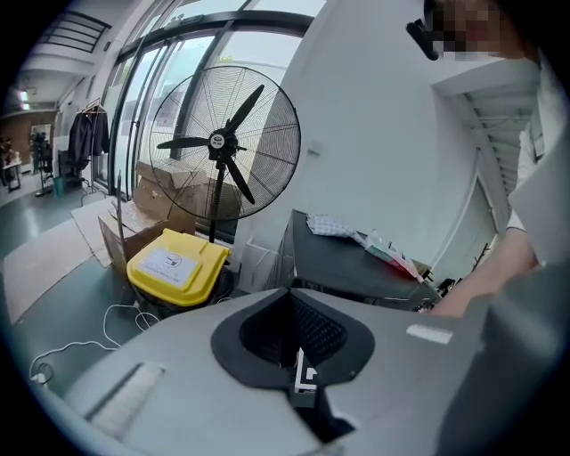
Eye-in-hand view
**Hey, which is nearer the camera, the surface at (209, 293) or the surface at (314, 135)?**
The surface at (209, 293).

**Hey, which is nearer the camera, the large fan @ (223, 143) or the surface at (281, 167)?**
The large fan @ (223, 143).

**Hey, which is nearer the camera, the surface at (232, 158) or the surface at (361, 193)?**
The surface at (232, 158).

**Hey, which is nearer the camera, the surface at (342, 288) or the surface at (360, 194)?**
The surface at (342, 288).

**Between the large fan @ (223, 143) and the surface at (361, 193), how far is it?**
91.7 centimetres.

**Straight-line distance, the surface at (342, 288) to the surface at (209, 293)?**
48.9 centimetres.

